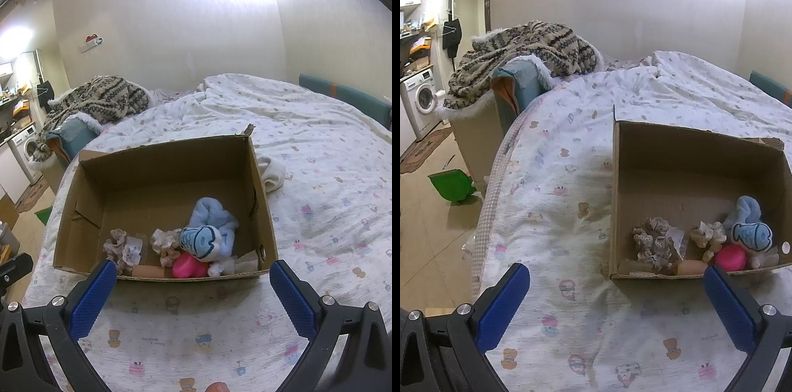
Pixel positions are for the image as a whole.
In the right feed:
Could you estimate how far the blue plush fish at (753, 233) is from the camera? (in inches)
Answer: 8.6
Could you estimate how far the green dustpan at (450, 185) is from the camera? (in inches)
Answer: 36.7
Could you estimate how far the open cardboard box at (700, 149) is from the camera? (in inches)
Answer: 10.9
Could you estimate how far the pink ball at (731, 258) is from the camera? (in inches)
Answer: 9.4
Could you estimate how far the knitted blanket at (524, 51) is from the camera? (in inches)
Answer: 20.5
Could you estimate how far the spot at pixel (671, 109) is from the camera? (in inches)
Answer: 26.9
